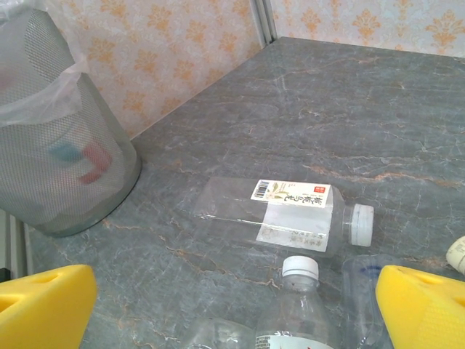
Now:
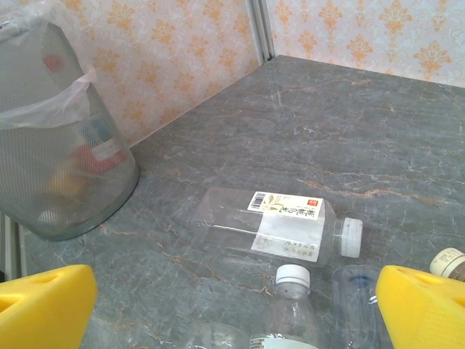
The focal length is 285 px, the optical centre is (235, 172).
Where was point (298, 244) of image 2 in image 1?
[305, 234]
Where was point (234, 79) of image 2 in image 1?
[235, 65]
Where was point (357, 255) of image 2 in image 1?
[368, 244]
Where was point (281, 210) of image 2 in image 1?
[286, 198]
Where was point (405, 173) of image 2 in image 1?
[419, 154]
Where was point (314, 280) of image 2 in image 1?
[323, 271]
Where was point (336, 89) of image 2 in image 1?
[342, 68]
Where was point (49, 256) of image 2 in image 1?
[53, 252]
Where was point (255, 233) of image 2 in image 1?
[260, 224]
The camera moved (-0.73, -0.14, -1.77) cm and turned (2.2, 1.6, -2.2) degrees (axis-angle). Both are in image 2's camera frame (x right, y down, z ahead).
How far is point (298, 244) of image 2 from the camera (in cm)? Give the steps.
In image 1: (305, 234)
Lens distortion: small
Corrected for the turn = (305, 234) rotated by (-2.2, -1.6, 2.2) degrees = (295, 248)
Disparity in y = 248 − 244 = 4 px, too small to triangulate
Depth by eye ≈ 31.3 cm
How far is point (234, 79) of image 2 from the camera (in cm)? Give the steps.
In image 1: (235, 65)
Lens distortion: small
Corrected for the turn = (235, 65) rotated by (-2.2, -1.6, 2.2) degrees = (231, 77)
Disparity in x = 231 − 234 = -3 px, too small to triangulate
Depth by eye ≈ 80.2 cm
